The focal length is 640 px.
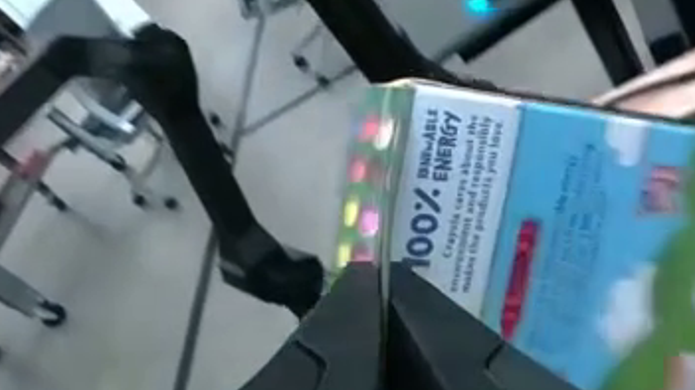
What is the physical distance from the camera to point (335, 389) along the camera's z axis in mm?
66

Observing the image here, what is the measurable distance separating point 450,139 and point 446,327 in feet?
0.166

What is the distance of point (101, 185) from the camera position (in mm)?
4206

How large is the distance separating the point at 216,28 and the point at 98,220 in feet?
5.673

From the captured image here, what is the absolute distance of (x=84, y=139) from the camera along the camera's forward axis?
11.433 feet

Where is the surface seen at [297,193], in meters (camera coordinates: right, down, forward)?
(-0.220, -0.009, 2.846)

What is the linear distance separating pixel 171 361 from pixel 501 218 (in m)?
2.554

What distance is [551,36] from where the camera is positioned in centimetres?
243.2

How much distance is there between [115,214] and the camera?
12.384 ft

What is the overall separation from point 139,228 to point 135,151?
773 mm

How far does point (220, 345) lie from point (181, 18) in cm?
325.1

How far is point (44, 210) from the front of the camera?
4.527 metres

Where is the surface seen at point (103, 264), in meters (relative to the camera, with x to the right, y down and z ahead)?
(-1.310, 0.372, 3.432)

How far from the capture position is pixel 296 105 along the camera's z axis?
345.3 centimetres

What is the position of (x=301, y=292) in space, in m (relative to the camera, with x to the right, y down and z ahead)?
(-0.052, 0.108, 0.728)

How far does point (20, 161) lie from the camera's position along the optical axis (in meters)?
3.601

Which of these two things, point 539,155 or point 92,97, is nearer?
point 539,155

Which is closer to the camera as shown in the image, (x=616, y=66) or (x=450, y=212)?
(x=450, y=212)

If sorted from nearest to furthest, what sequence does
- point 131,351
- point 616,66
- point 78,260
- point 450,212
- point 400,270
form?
point 400,270 → point 450,212 → point 616,66 → point 131,351 → point 78,260

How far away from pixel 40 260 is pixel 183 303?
5.727 ft

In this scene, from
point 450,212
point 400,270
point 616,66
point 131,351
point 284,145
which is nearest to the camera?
point 400,270

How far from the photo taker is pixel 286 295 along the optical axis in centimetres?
71.8

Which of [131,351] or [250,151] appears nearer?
[131,351]
